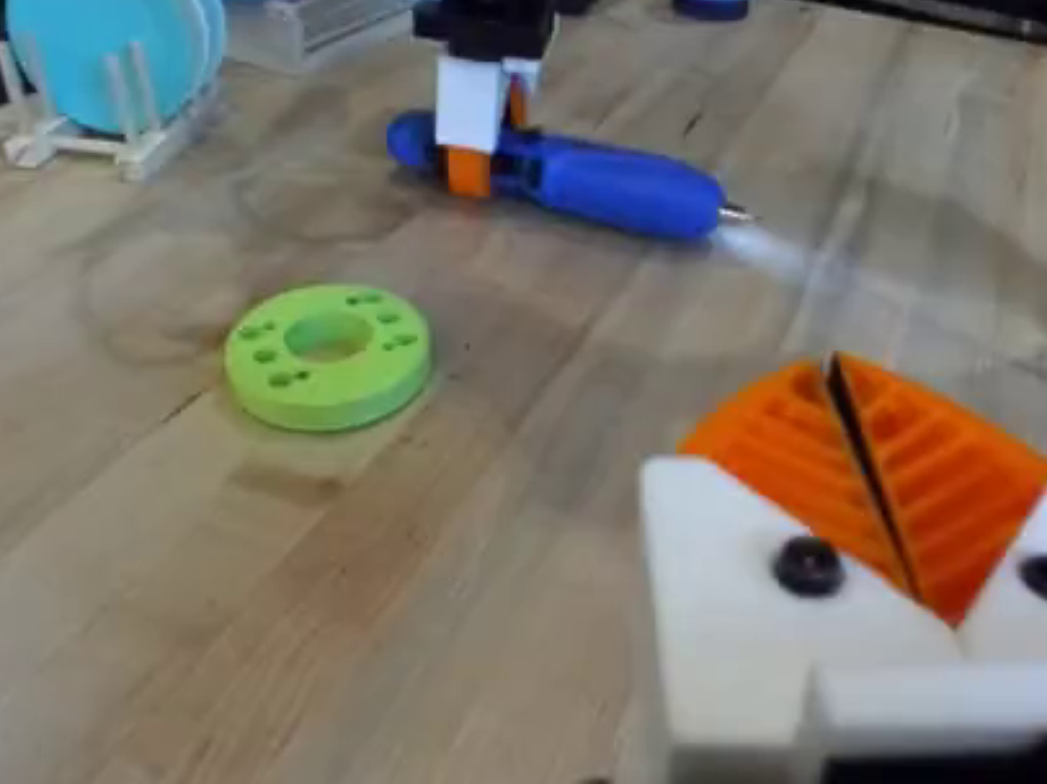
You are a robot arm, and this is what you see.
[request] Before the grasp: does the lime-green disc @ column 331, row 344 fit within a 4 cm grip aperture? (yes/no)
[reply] no
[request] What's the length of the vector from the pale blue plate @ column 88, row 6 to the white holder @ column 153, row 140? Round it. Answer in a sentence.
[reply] That's roughly 9 cm.
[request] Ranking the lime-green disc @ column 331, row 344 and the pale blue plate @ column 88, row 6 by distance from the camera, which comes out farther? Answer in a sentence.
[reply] The pale blue plate lies farther out.
